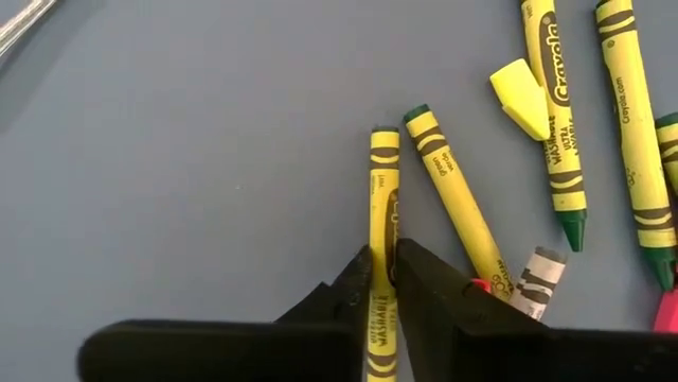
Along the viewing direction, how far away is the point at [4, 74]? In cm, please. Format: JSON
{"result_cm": 9.8}
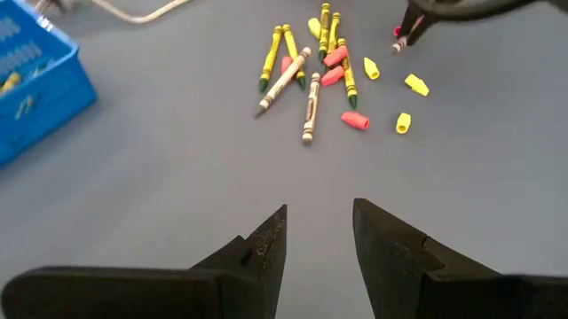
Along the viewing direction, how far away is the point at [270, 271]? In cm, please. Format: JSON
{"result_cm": 6.8}
